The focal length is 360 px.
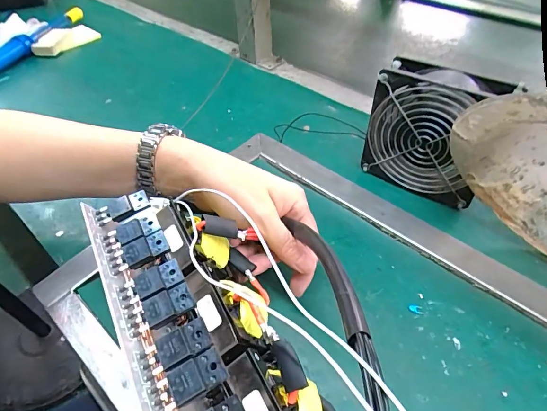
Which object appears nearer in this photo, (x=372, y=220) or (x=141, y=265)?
(x=141, y=265)

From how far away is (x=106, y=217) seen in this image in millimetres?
223

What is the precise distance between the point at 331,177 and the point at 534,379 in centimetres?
24.6

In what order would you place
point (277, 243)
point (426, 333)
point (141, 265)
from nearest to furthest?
point (141, 265)
point (277, 243)
point (426, 333)

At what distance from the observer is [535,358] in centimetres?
27.4

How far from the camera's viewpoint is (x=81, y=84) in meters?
0.643

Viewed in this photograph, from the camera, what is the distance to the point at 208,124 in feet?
1.643

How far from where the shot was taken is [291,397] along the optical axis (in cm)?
17.0

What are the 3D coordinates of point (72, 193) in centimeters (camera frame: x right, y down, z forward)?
(-16.8, -1.0, 29.8)

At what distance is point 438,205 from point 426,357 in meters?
0.162

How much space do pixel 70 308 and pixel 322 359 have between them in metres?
0.215

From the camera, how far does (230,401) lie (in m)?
0.149

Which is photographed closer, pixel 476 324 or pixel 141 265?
pixel 141 265

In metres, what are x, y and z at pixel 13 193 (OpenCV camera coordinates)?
(-0.213, -0.010, 0.293)

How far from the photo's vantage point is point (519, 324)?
29.0 cm

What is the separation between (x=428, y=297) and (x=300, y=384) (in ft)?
0.618

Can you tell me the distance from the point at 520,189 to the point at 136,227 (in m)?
0.316

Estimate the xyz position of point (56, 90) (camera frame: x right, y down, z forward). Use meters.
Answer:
(-0.393, -0.207, 0.645)

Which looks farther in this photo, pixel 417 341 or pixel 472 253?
pixel 472 253

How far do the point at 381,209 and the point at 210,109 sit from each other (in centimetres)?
28.0

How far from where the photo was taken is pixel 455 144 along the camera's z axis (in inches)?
11.38

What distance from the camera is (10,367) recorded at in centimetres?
100.4

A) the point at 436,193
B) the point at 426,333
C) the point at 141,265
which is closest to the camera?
the point at 141,265
